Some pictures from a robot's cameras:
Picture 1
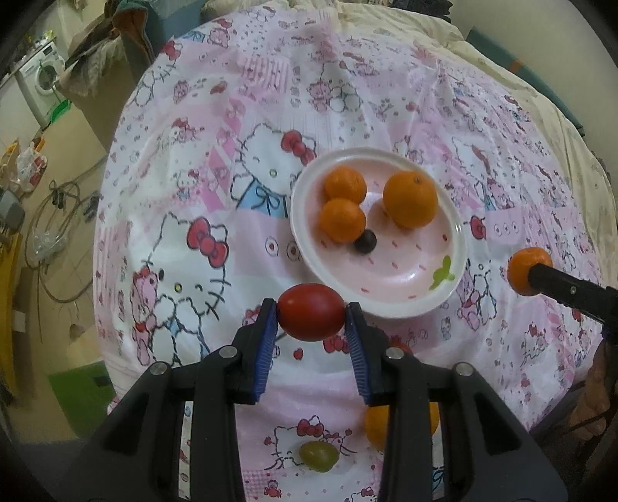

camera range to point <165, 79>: 0.24 m
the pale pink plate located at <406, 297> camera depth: 0.21 m
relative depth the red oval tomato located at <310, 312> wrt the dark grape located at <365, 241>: -0.11 m
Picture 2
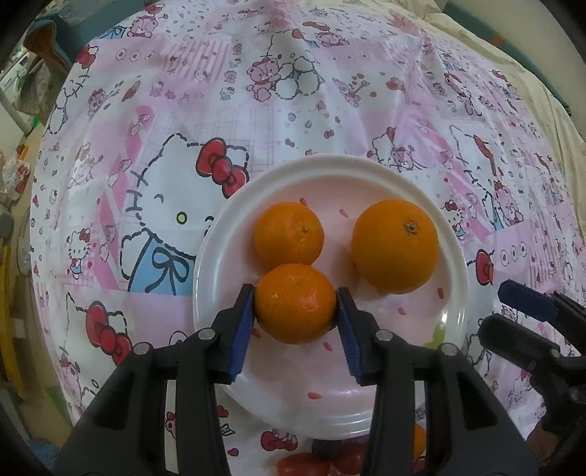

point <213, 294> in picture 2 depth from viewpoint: 0.12 m
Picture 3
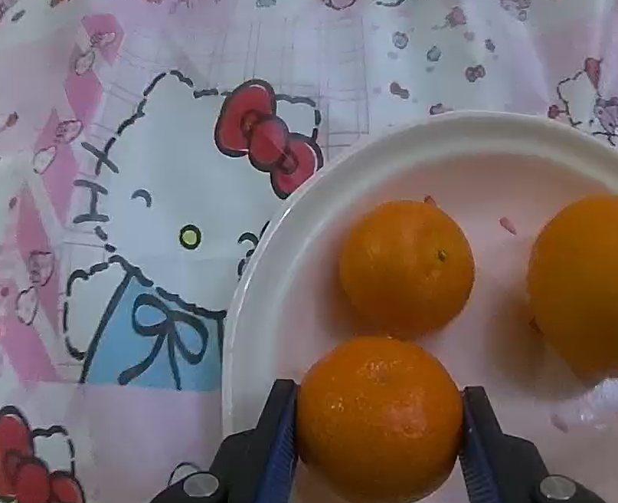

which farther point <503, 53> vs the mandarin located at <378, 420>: point <503, 53>
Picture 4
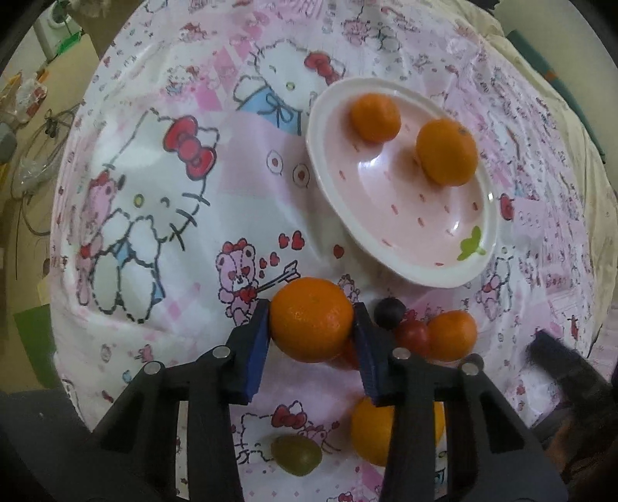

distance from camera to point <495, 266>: 0.19 m
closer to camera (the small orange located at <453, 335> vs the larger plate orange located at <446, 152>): the small orange
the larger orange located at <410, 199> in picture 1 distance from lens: 0.22 m
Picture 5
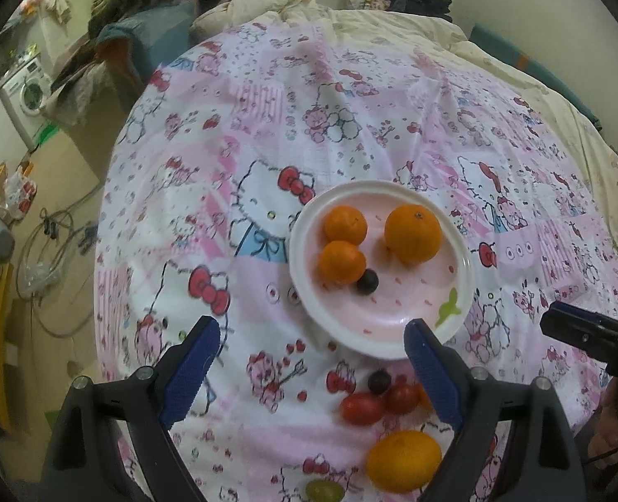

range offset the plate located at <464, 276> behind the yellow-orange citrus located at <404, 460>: 0.10 m
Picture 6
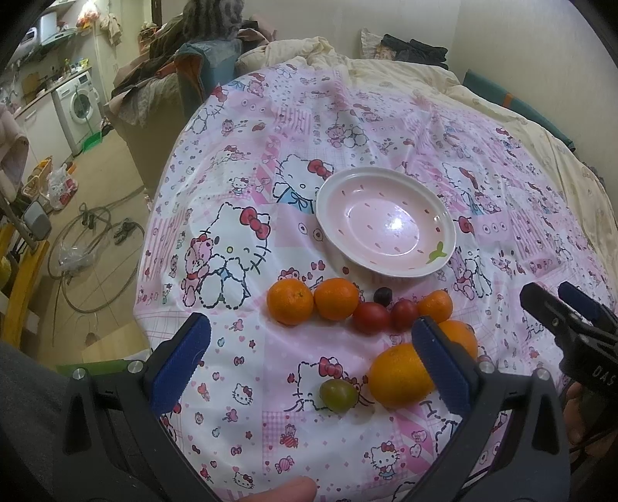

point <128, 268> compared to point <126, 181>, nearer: point <128, 268>
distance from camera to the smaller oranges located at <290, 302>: 0.21 m
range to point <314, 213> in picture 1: 0.23 m
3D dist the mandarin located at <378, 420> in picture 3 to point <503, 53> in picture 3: 0.18 m
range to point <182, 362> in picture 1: 0.15 m
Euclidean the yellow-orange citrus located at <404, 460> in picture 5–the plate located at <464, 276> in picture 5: 0.19 m
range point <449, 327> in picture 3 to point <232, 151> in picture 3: 0.11 m
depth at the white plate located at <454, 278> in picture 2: 0.14 m
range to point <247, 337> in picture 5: 0.20 m
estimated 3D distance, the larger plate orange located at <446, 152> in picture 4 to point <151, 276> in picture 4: 0.22 m
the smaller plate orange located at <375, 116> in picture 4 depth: 0.16 m
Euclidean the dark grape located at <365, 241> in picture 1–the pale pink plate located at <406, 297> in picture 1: 0.07 m
